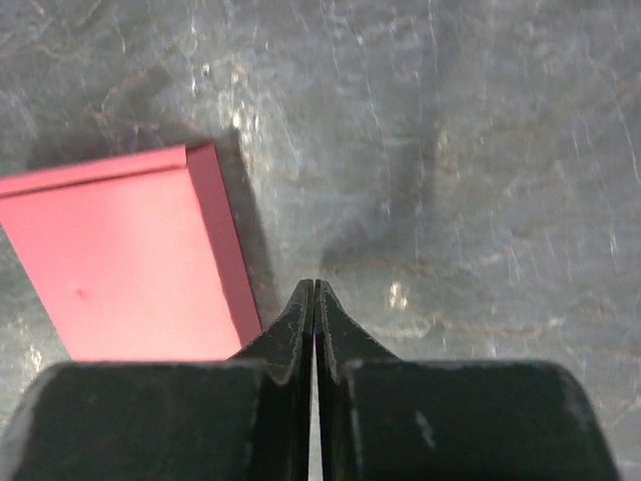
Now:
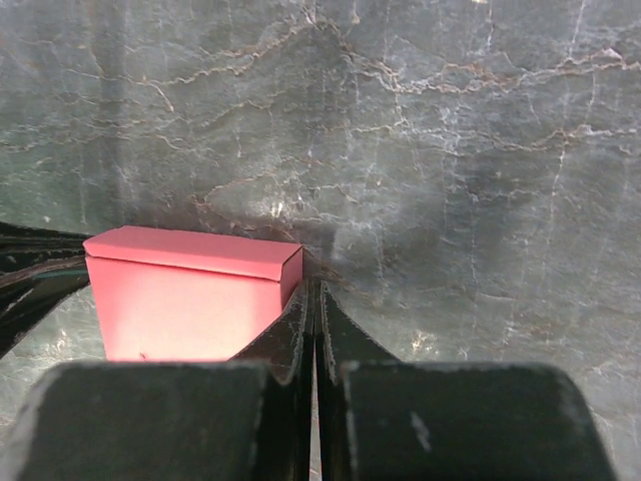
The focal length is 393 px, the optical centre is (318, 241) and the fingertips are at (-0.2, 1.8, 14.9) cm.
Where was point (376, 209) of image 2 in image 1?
[269, 76]
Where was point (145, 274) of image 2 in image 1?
[57, 198]
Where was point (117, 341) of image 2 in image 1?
[50, 284]
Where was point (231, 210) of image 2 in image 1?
[131, 113]
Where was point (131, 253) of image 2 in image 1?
[37, 179]
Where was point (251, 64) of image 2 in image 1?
out of view
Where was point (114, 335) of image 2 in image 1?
[45, 279]
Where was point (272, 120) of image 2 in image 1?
[148, 2]
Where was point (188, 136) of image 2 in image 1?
[68, 40]
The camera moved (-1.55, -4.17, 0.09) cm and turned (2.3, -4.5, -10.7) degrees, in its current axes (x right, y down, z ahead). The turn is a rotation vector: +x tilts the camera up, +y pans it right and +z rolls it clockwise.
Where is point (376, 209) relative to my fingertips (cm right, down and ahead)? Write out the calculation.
Match in image 1: (269, 76)
Lens distortion: small
With the camera's turn undone = (269, 76) rotated by (-2.3, 4.5, 10.7) degrees = (330, 92)
Parallax in y = 92 - 209 = -117 px
Pixels from centre = 92 - 241 = -149 px
Depth = (focal length * move down - pixels from centre * move ahead) / parallax = (393 * (-4.17) - (-149) * 0.09) / (-117) = (-1638.81 - (-13.41)) / (-117) = -1625.4 / (-117) = 13.9 cm
Right of the camera = (x - centre x) * depth / focal length = (376 - 318) * 13.9 / 393 = 2.1 cm
Down from the camera = (y - centre y) * depth / focal length = (209 - 241) * 13.9 / 393 = -1.1 cm
From the fingertips = (right, down, depth) - fingertips = (2.1, -1.1, 13.9) - (-0.2, 1.8, 14.9) = (2.3, -2.9, -1.0) cm
Between the fingers? no
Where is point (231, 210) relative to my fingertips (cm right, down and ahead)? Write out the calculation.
Match in image 1: (131, 113)
Lens distortion: small
With the camera's turn undone = (131, 113) rotated by (-2.3, 4.5, 10.7) degrees = (194, 106)
Parallax in y = 106 - 210 = -104 px
Pixels from centre = 106 - 241 = -135 px
Depth = (focal length * move down - pixels from centre * move ahead) / parallax = (393 * (-4.17) - (-135) * 0.09) / (-104) = (-1638.81 - (-12.15)) / (-104) = -1626.66 / (-104) = 15.6 cm
Right of the camera = (x - centre x) * depth / focal length = (231 - 318) * 15.6 / 393 = -3.5 cm
Down from the camera = (y - centre y) * depth / focal length = (210 - 241) * 15.6 / 393 = -1.2 cm
From the fingertips = (right, down, depth) - fingertips = (-3.5, -1.2, 15.6) - (-0.2, 1.8, 14.9) = (-3.3, -3.0, 0.7) cm
Between the fingers? no
